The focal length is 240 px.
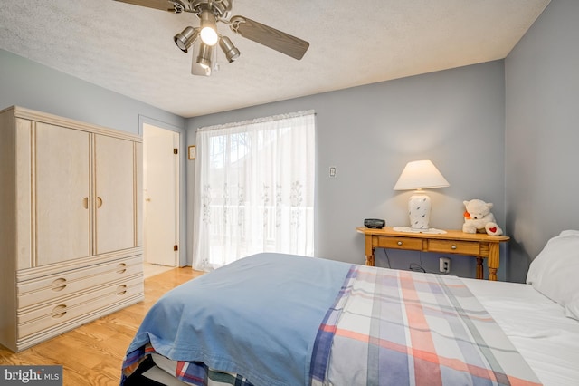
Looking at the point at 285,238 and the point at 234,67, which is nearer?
the point at 234,67

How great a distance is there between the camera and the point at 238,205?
11.2 feet

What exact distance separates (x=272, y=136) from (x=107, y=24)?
188 centimetres

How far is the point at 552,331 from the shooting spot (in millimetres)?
843

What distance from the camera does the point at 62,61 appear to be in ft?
7.15

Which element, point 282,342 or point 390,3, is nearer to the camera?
point 282,342

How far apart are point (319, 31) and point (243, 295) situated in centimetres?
192

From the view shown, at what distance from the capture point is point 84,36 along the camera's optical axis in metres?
1.85

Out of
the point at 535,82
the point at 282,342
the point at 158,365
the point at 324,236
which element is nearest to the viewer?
the point at 282,342

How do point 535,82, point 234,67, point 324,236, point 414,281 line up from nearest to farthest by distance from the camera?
point 414,281
point 535,82
point 234,67
point 324,236

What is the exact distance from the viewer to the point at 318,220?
295 cm

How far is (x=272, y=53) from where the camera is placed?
82.6 inches

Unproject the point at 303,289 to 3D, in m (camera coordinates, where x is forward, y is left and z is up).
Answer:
(1.17, -0.07, -0.48)

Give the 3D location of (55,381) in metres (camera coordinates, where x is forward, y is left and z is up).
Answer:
(1.42, 1.41, -1.14)

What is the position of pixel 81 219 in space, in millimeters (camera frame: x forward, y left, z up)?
(2115, 1861, -239)

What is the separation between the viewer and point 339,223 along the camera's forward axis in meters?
2.85

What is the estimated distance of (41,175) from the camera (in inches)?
73.5

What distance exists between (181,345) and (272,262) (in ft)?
2.43

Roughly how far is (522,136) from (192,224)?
4076 millimetres

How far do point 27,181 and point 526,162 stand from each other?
3.86 meters

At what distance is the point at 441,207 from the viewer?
2.43 meters

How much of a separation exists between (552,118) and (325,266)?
178 centimetres

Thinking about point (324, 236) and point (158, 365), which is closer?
point (158, 365)
